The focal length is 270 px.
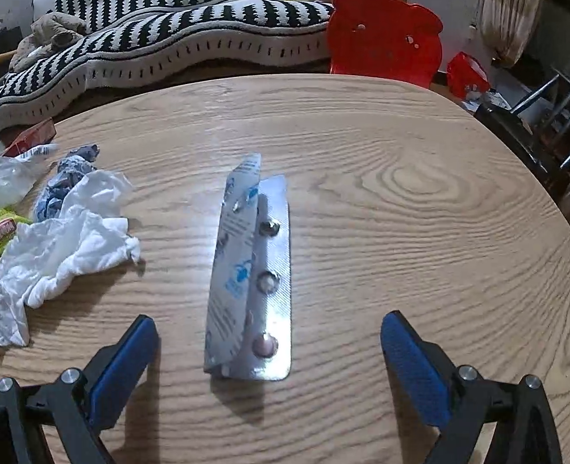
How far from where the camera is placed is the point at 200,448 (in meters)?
0.079

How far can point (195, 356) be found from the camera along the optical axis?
0.104 m

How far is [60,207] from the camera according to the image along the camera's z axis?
0.117 m

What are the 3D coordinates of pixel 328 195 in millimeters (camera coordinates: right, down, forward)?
(27, -22, 166)

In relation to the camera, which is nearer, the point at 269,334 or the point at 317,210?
the point at 269,334

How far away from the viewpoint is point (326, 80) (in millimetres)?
283

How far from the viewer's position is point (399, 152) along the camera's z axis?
20.0 centimetres

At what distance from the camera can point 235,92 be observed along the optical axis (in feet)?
0.837

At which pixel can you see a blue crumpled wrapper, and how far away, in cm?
(66,177), 12.3 cm

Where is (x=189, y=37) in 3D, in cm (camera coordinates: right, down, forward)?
(-26.0, -55.7, 59.4)

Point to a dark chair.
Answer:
(556, 101)

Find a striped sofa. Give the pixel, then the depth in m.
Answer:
[179,17], 0.592 m

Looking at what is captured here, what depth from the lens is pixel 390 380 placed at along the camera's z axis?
0.100m

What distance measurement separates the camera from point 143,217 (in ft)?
0.493

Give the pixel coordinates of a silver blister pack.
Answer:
[252,284]

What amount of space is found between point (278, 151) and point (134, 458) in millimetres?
202

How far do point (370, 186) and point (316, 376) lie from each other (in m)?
0.122

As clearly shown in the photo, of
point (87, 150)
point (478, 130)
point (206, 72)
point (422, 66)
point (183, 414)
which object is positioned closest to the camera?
point (183, 414)

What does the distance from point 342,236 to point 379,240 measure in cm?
2.2

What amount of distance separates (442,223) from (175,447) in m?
0.190

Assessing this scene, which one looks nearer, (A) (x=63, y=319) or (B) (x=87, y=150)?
(A) (x=63, y=319)
